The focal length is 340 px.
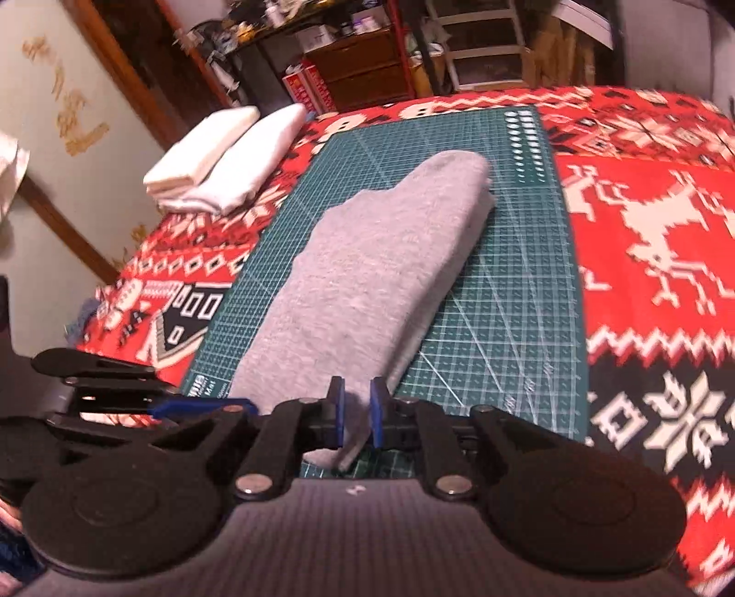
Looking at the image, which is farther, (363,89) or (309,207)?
(363,89)

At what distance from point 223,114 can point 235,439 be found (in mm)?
664

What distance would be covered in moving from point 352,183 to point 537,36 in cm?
161.4

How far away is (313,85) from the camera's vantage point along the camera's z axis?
5.681 ft

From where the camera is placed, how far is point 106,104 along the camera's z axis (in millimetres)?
1117

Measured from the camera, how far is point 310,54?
1.50 metres

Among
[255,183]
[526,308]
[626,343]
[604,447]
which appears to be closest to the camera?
[604,447]

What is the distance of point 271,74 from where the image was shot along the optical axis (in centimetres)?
199.6

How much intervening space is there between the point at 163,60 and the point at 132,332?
8.990ft

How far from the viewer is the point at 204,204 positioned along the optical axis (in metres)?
0.46

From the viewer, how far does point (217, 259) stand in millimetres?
372

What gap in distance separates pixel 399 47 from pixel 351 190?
4.840 ft

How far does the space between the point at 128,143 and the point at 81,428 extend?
1.78 m

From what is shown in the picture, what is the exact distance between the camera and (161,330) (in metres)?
0.33

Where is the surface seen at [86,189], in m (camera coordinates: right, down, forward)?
(-1.222, -0.514, 1.128)

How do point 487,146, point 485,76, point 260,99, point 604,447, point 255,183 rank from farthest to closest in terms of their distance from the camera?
point 260,99 > point 485,76 > point 255,183 > point 487,146 > point 604,447

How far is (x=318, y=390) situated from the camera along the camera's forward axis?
17.5 centimetres

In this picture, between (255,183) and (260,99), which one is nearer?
(255,183)

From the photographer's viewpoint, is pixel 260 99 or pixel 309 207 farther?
pixel 260 99

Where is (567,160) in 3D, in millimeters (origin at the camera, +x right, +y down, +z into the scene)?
(203, -135, 257)

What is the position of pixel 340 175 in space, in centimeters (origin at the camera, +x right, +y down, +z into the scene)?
(-1.7, -14.8, 37.9)

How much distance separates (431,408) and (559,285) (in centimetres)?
15.3

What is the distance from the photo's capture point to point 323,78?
5.295ft
